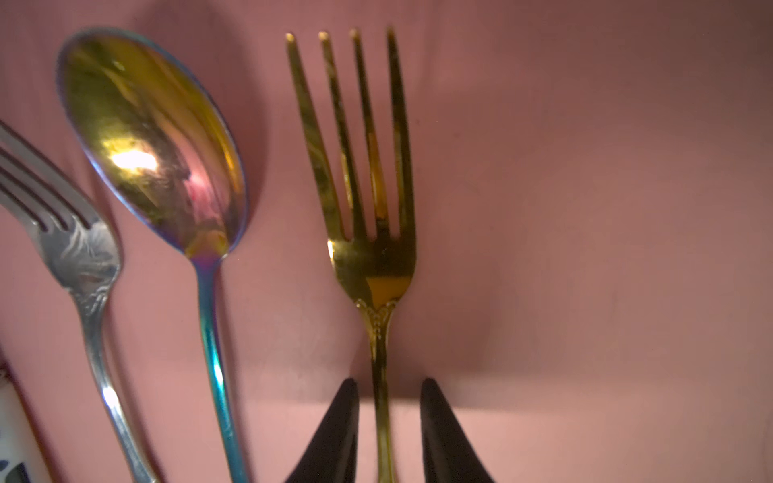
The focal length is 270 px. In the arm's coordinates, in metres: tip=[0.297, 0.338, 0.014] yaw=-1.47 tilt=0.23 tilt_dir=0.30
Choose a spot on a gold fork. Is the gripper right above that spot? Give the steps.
Gold fork: pixel (373, 259)
Where the gripper would land: (389, 394)
Offset right in the picture ~ -0.005 m
Offset up in the picture ~ 0.047 m
Picture right, in the arm's axes = (cos(yaw), sin(yaw)) = (cos(-1.47), sin(-1.47)) = (0.101, -0.995)
Picture up, in the arm's axes = (-sin(yaw), cos(yaw)) = (0.995, 0.101)
Move = offset right * picture right + offset up * picture up = -0.005 * (0.101, -0.995) + 0.047 * (0.995, 0.101) = (0.046, 0.010) m
New position = tip + move = (0.297, 0.338) + (0.046, 0.010) = (0.343, 0.348) m
Distance to move = sqrt(0.046**2 + 0.010**2) = 0.047 m
Lined up (within 0.02 m)? 0.047 >= 0.02, so no
